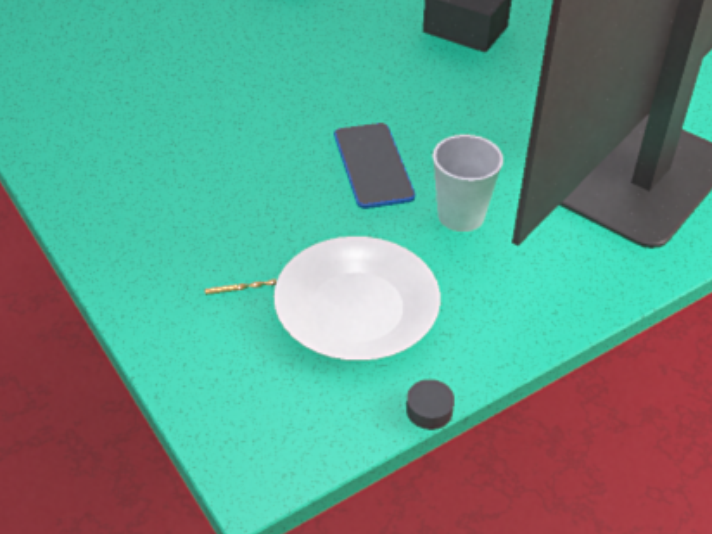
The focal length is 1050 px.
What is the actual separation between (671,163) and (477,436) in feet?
2.30

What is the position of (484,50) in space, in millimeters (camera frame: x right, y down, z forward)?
(180, -302, 1461)

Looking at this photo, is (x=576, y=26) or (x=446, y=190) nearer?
(x=576, y=26)

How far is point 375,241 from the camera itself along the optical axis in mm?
1174

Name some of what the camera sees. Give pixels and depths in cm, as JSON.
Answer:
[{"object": "phone", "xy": [374, 166], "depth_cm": 128.1}, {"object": "monitor", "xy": [655, 18], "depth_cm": 105.3}, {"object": "plate", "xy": [356, 298], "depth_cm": 113.8}, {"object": "cup", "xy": [465, 196], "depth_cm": 116.6}]

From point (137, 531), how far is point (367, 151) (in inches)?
30.14

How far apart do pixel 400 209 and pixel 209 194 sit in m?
0.23

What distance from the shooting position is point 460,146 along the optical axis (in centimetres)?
120.3

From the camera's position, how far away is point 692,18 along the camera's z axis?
3.561 feet

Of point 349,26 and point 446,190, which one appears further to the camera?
point 349,26

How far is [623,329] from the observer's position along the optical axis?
44.16 inches

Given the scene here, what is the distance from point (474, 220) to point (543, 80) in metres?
0.32

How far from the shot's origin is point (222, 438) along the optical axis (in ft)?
3.33

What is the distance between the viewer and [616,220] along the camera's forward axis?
1220 mm

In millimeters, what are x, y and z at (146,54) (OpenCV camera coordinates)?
(-291, -294, 1449)

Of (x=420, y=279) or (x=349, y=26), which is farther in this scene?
(x=349, y=26)

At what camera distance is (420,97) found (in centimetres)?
139.2

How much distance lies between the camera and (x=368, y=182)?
4.138ft
